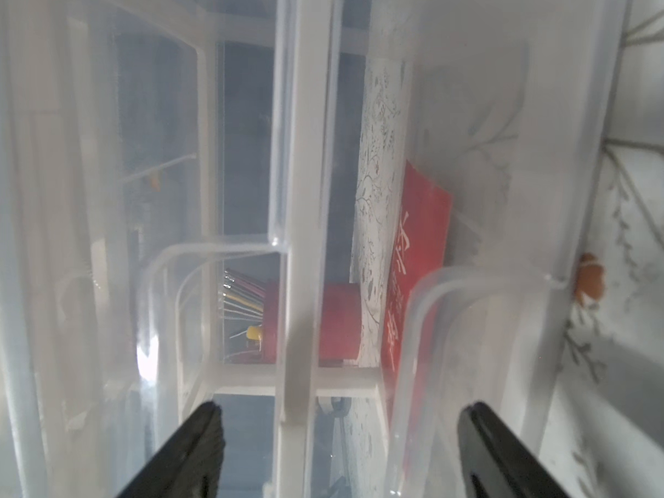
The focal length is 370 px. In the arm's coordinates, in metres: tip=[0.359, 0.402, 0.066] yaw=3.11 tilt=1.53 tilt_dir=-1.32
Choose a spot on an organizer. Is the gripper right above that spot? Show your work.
Organizer: at (24, 20)
Where the gripper would land: (349, 424)
Gap right in the image: about 0.064 m (measured parallel to the ground, though from here the point appears left of the landing spot)
Gap up in the image: about 0.052 m
Image right, in the arm's axes = (cos(yaw), sin(yaw)) = (cos(3.11), sin(3.11)) = (-1.000, 0.032)
Image up, in the arm's axes = (-sin(yaw), cos(yaw)) = (-0.032, -1.000)
Move = gap right * image right + gap up * image up = 0.064 * (-1.000, 0.032) + 0.052 * (-0.032, -1.000) = (-0.066, -0.050) m
New position = tip + move = (0.359, 0.402) + (-0.066, -0.050) = (0.293, 0.352) m
Distance to move = sqrt((-0.066)^2 + (-0.050)^2) = 0.083 m
Lined up (within 0.02 m)? 0.083 >= 0.02, so no
